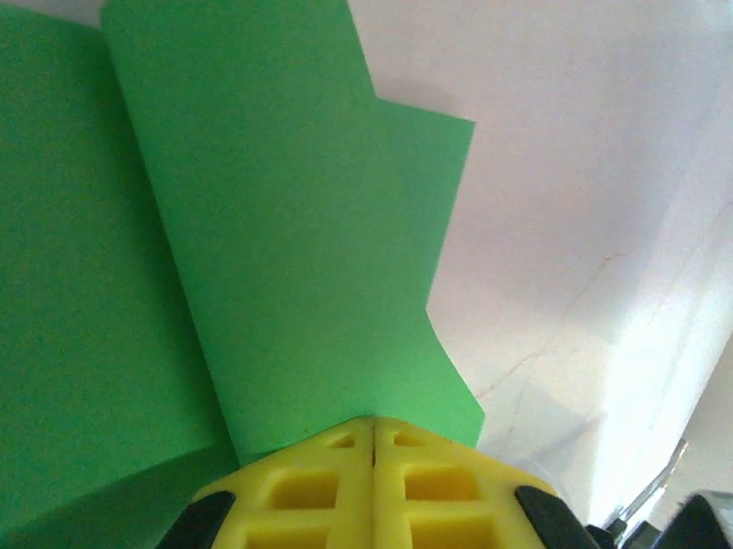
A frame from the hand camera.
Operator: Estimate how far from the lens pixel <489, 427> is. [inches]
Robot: Pixel <489, 427> sits about 6 inches away.
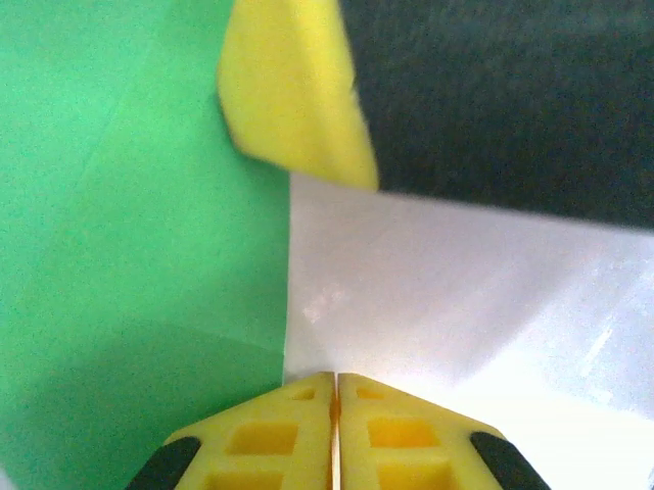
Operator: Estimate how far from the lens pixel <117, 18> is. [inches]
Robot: Pixel <117, 18> sits about 3 inches away.
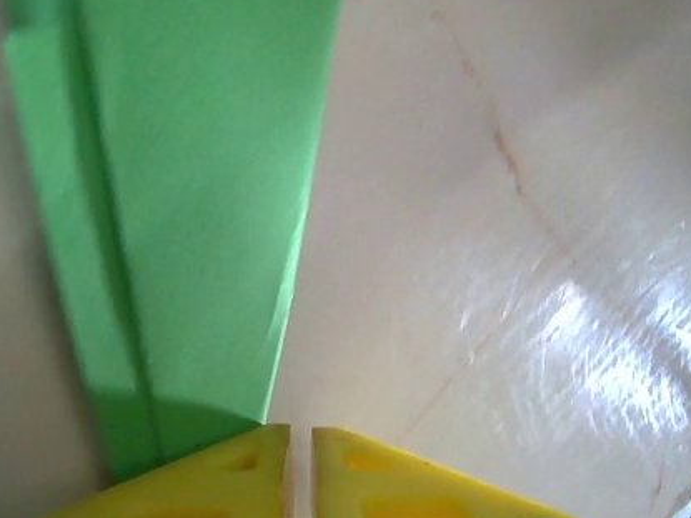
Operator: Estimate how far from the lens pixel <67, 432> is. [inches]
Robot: Pixel <67, 432> sits about 3 inches away.
